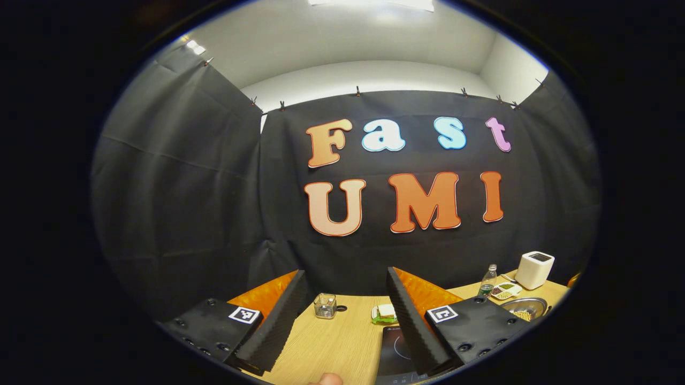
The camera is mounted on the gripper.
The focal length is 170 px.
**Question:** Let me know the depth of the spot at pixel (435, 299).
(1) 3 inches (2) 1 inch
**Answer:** 1

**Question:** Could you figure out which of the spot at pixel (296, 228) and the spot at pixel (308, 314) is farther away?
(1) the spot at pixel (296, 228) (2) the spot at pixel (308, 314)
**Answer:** 1

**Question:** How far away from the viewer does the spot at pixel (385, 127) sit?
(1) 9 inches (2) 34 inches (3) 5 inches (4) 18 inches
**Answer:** 2

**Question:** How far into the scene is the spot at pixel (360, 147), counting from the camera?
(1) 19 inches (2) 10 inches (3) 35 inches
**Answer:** 3

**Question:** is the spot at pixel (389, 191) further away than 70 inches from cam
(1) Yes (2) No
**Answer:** 2

